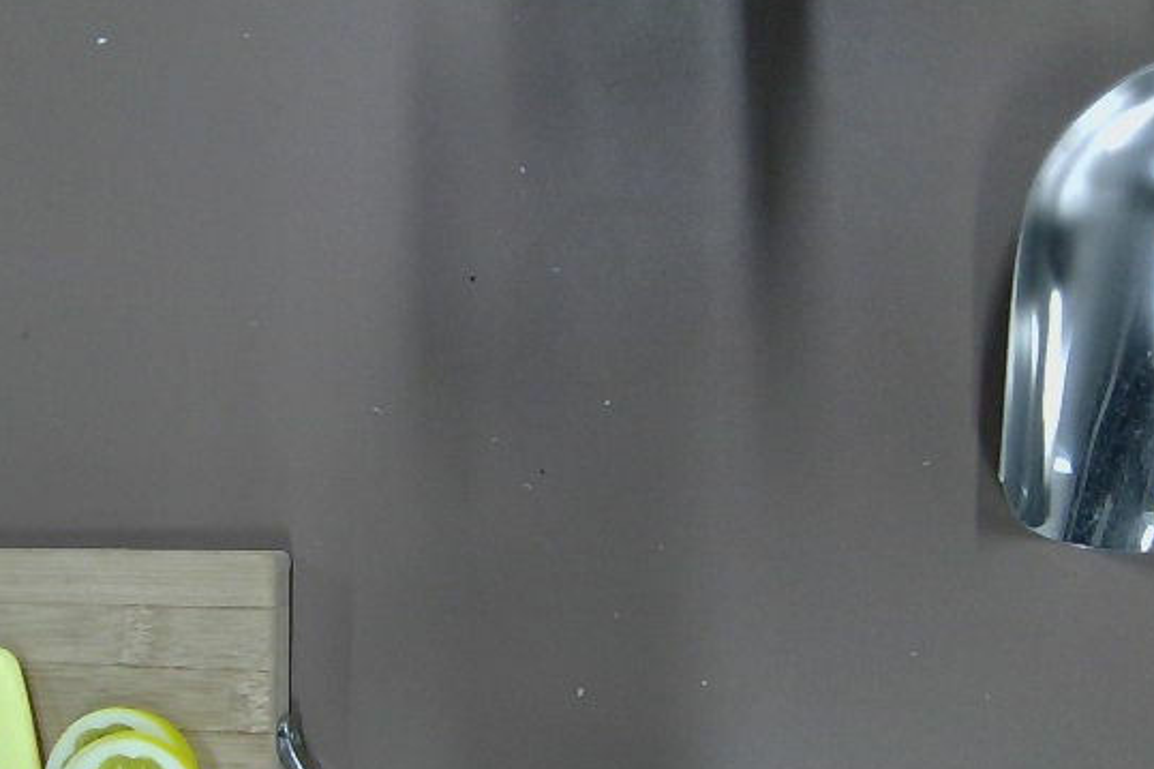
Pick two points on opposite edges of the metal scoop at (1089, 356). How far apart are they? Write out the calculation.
Physical span ≈ 13.4 cm
Edges: (1089, 108), (1089, 545)
Span in pixels = 545 - 108 = 437 px
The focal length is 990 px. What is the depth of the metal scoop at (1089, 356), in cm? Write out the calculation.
Depth = focal length · physical span / span in pixels = 990 · 13.4 / 437 = 30.4 cm
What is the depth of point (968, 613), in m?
0.329
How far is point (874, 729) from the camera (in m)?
0.332
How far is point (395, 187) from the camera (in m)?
0.372
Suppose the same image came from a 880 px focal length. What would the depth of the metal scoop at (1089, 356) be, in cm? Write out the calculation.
Depth = focal length · physical span / span in pixels = 880 · 13.4 / 437 = 27.0 cm
